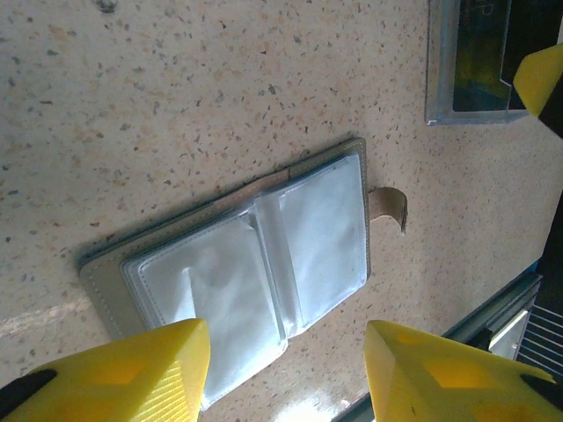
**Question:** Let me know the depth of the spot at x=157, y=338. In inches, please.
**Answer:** 3.0

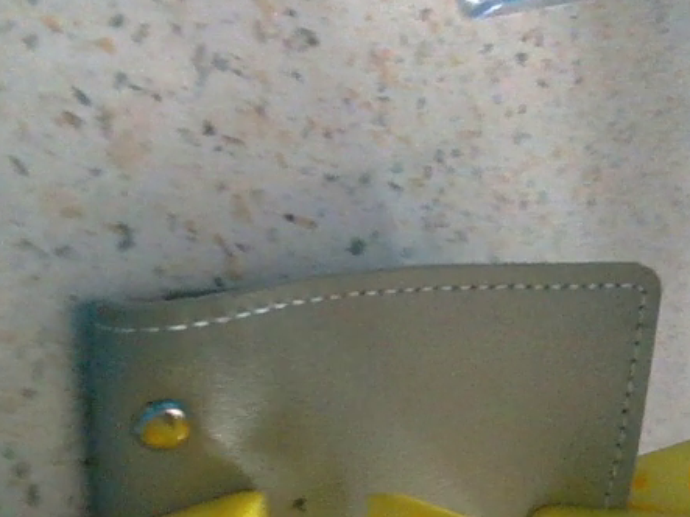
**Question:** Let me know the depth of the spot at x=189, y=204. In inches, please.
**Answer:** 3.4

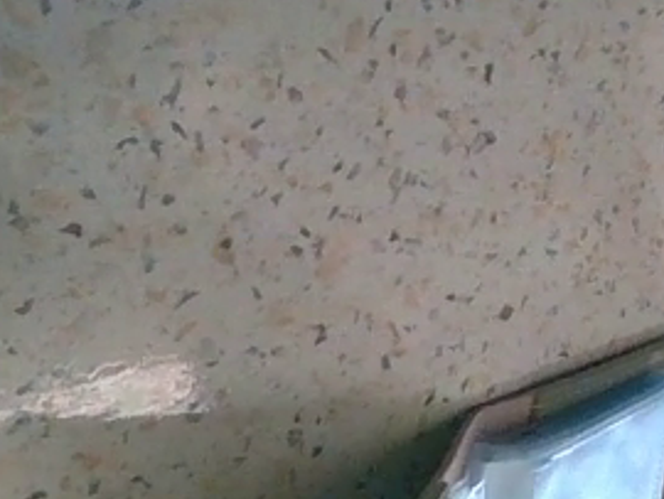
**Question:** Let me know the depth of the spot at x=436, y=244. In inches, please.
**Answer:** 6.6

